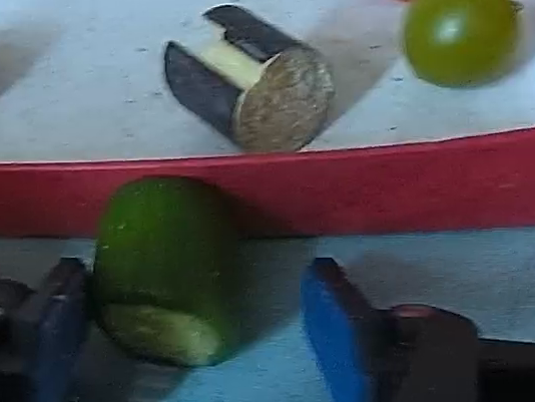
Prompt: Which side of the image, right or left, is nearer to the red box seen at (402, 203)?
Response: right

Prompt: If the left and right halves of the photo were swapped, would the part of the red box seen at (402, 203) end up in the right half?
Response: no

